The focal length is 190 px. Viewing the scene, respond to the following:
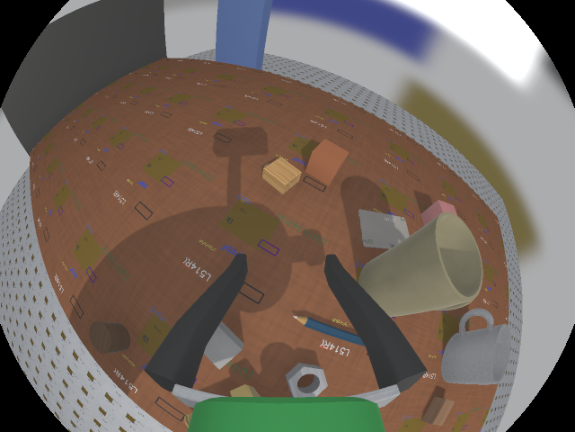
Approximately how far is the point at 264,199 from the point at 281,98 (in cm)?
27.9

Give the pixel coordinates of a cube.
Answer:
[326,161]

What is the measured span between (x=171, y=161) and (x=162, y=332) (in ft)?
0.72

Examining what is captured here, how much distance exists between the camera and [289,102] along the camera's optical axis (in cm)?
36.4

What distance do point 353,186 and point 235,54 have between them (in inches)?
106.62

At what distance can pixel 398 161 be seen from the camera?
0.33m

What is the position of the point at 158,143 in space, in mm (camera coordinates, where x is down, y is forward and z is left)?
(-117, 245, 209)

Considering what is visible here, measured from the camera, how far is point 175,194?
20.7 cm

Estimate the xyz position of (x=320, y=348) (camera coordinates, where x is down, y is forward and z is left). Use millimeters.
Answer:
(128, 152, -32)

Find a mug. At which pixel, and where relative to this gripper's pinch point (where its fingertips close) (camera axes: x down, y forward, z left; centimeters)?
(424, 272), offset (-0.5, -6.4, -9.6)

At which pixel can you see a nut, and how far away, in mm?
(310, 389), 122 mm

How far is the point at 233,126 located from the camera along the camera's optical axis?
0.29 meters

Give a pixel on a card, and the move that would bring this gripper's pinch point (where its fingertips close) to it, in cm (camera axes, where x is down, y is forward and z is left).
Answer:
[382, 229], offset (-2.5, 6.6, -12.8)

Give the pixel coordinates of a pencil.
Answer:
(330, 329)

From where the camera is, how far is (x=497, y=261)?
0.862ft

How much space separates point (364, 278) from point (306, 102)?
379 mm

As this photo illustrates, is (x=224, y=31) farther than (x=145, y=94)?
Yes

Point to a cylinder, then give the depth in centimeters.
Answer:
(113, 335), 9.4 centimeters

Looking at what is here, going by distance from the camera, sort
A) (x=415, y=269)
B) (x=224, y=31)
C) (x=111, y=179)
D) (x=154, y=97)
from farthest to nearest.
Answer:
(x=224, y=31) → (x=154, y=97) → (x=111, y=179) → (x=415, y=269)

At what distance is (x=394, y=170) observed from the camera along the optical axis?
0.31m

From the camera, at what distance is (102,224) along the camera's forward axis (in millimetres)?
164

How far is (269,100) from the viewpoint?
1.165 ft

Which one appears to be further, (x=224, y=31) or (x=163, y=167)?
(x=224, y=31)
